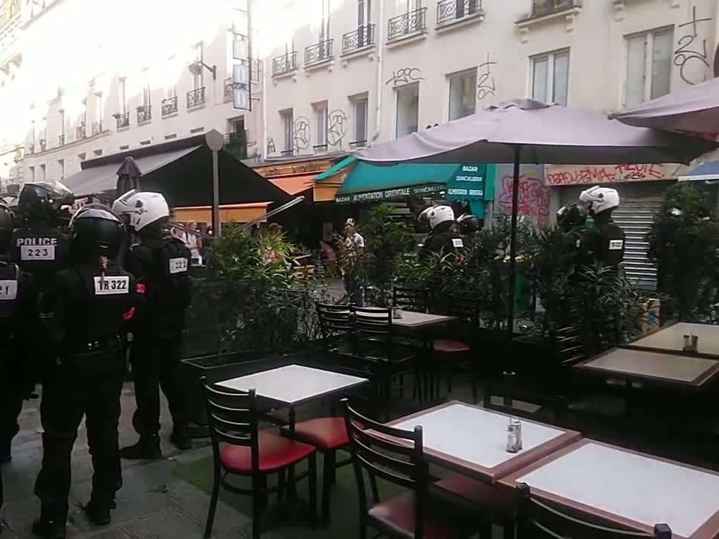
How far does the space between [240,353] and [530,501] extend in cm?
356

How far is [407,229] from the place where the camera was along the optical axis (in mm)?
7051

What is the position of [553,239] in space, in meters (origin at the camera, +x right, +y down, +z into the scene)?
(1.82, -0.28, 5.98)

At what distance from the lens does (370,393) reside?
4.70m

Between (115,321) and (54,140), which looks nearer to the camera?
(115,321)

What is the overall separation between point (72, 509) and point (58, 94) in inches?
1245

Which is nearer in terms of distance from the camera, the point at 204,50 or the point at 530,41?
the point at 530,41

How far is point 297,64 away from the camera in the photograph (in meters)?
17.6

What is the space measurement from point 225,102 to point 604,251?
1589 centimetres

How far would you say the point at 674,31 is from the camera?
11267 mm

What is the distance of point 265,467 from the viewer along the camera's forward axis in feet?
10.6

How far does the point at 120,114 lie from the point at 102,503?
23.9 meters

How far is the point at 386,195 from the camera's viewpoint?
13.5 m

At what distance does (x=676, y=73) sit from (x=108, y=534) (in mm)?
11456

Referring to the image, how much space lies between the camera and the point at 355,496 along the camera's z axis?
400cm

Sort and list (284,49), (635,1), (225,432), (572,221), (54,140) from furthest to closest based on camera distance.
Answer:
(54,140)
(284,49)
(635,1)
(572,221)
(225,432)

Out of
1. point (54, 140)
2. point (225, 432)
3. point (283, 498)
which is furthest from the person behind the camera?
point (54, 140)

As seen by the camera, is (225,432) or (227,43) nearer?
(225,432)

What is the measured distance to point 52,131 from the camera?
31184 millimetres

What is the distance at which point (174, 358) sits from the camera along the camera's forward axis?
15.6 feet

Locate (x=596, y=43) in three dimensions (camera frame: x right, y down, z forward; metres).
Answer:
(4.49, -4.29, 12.08)

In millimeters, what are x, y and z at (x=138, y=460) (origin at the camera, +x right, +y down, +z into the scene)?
(-1628, 1412, 4509)

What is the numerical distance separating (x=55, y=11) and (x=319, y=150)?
20130 mm
